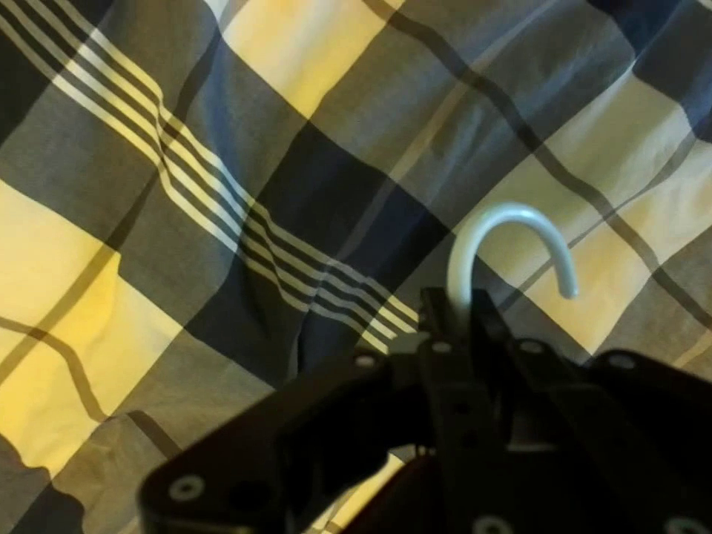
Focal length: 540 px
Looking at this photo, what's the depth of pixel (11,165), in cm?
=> 30 centimeters
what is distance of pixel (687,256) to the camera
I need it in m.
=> 0.40 meters
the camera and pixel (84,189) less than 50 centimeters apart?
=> yes
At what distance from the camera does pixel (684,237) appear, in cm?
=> 39 centimeters
